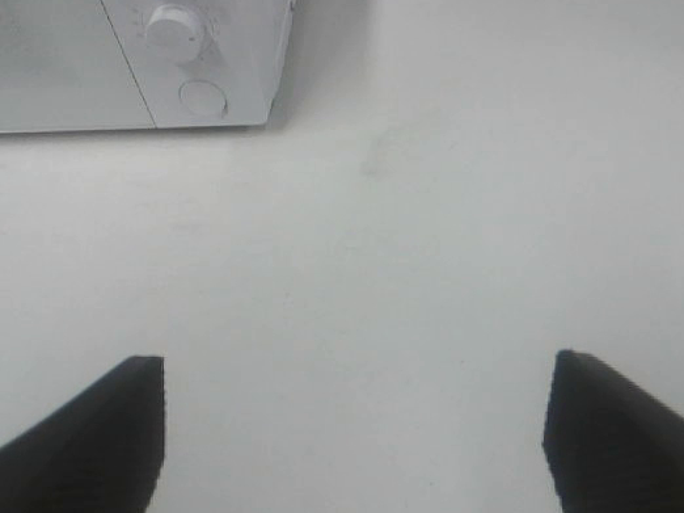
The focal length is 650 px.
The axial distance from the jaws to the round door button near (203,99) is 16 in.
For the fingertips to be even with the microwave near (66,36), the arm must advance 15 in.
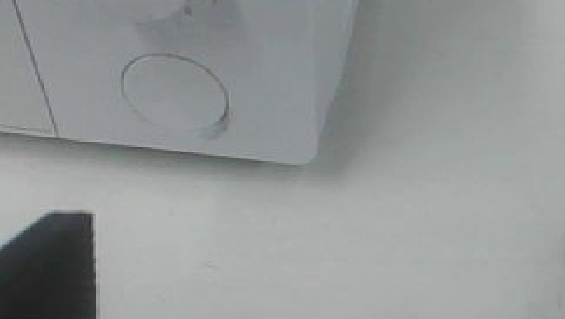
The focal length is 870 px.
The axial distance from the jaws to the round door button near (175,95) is 6 in.
